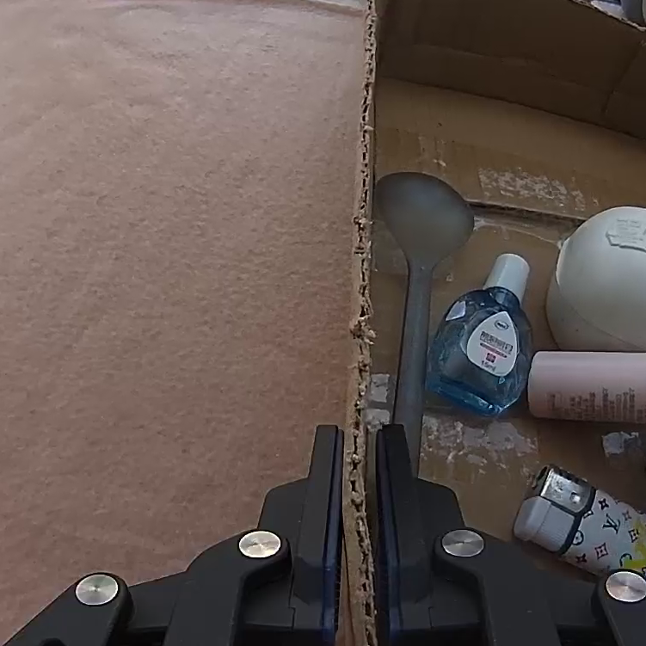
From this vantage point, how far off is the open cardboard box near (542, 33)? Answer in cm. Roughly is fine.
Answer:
21 cm
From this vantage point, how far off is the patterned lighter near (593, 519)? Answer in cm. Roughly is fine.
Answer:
13 cm
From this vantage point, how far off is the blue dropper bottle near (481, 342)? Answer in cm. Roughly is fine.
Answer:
15 cm
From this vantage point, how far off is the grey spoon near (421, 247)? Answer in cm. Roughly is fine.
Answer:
17 cm
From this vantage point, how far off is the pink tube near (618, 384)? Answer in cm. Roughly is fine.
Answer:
13 cm
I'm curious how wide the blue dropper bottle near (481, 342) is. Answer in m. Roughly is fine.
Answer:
0.03 m
